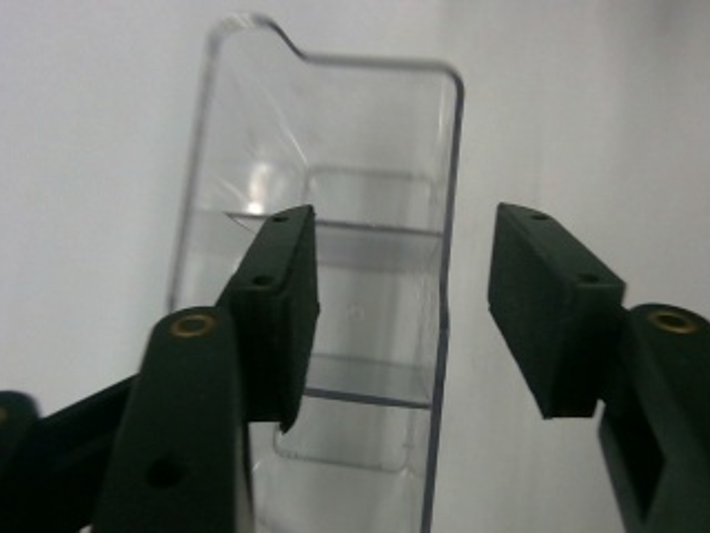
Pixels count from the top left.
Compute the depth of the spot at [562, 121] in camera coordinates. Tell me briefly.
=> 0.205 m or so.
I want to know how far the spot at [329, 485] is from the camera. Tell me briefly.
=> Its depth is about 0.196 m.
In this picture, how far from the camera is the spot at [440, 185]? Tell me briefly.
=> Depth: 0.208 m.
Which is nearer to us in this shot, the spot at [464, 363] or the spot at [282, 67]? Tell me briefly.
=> It looks like the spot at [464, 363] is nearer.
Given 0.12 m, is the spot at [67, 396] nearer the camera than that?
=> no
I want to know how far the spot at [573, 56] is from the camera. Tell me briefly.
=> Estimated at 0.208 m.
